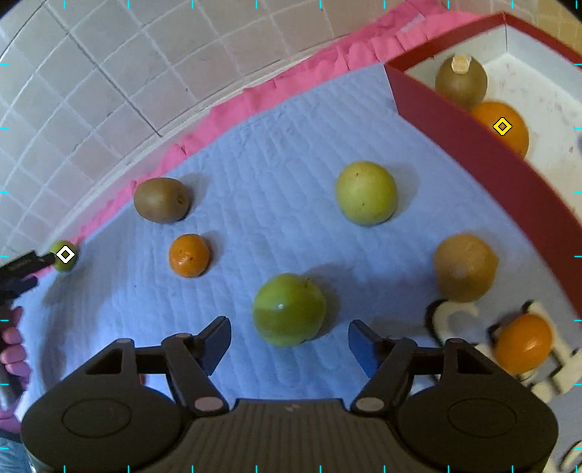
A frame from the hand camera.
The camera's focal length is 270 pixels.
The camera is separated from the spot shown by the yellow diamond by 14.6 cm.
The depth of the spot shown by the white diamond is 31.4 cm.
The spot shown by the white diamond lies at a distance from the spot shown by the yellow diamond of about 53.7 cm.
